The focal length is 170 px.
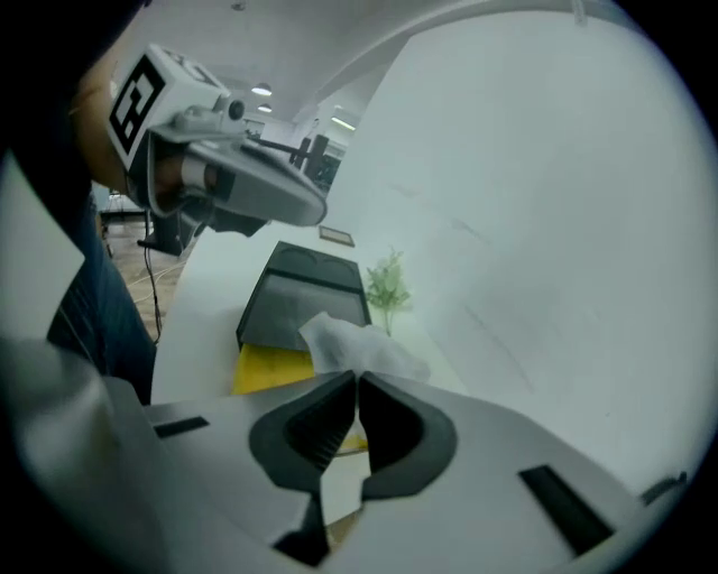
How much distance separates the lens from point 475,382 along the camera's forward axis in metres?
0.347

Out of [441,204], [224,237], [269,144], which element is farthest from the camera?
[269,144]

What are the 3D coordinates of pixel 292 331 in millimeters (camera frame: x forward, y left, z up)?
(238, 101, -65)

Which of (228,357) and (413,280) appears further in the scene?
(413,280)

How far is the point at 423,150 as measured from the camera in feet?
1.587

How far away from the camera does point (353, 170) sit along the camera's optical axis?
0.861 meters

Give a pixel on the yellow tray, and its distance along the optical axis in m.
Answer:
[274,367], 0.229 m

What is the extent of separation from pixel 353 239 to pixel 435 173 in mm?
478

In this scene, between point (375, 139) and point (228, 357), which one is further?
point (375, 139)

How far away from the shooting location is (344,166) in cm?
95.2

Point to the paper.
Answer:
[357,345]

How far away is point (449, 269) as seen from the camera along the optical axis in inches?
17.00

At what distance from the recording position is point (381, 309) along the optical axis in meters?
0.464

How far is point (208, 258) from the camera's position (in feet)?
1.015

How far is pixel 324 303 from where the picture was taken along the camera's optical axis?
12.11 inches

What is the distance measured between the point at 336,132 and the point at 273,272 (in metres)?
5.045

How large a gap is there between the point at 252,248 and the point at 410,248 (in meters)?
0.490

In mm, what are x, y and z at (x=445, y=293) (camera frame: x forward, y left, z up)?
(438, -237, -16)

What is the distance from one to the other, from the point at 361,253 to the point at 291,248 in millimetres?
391
